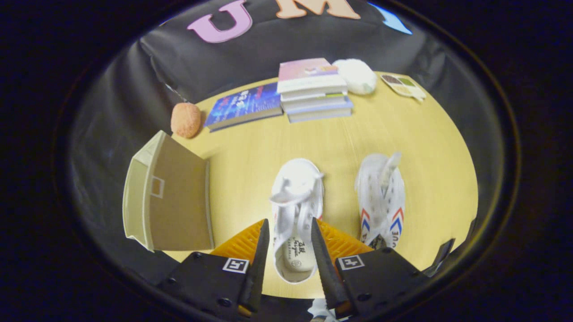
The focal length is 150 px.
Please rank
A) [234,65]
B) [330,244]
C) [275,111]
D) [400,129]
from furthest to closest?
[234,65] > [275,111] > [400,129] > [330,244]

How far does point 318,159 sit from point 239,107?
0.304 m

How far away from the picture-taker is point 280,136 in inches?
13.82

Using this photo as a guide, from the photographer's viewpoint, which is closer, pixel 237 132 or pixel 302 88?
pixel 302 88

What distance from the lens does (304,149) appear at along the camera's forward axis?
0.323 m

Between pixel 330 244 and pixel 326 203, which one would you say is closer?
pixel 330 244

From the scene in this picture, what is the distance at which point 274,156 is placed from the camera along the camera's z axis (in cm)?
33.0

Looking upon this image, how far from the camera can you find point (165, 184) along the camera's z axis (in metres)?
0.208

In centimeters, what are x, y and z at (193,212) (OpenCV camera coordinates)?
(-22.1, 11.9, 26.9)

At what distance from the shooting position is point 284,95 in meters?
0.304

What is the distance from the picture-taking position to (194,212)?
0.896 ft

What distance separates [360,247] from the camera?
3.24 inches

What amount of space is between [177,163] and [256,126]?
0.234 metres

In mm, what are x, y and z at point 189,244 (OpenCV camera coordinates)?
(-212, 188, 209)

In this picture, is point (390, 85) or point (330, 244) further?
point (390, 85)

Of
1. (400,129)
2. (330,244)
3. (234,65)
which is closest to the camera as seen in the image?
(330,244)

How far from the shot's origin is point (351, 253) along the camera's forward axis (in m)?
0.076

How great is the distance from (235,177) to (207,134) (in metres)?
0.235

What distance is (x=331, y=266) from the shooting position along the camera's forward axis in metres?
0.064

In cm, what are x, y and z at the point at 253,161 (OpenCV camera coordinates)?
(-8.7, -1.5, 34.0)

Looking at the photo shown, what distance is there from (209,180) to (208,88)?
27.32 inches

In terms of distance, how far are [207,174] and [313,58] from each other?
67.8 cm

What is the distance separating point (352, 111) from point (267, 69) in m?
0.549
